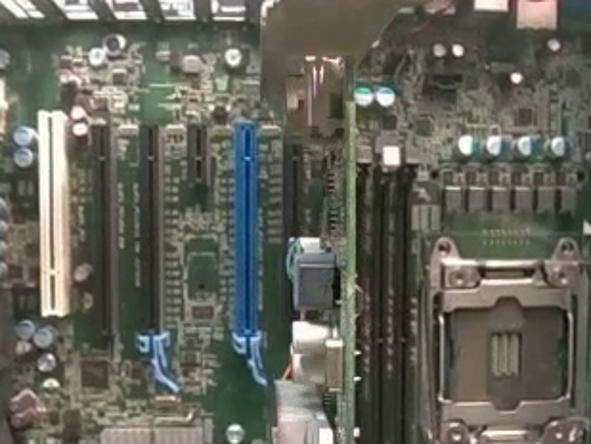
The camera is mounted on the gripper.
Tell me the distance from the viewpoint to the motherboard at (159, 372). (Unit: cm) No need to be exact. 31 cm
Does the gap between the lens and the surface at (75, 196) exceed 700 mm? no
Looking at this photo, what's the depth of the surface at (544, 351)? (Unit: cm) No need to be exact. 34 cm
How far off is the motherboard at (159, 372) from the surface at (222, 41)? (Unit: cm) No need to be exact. 14 cm
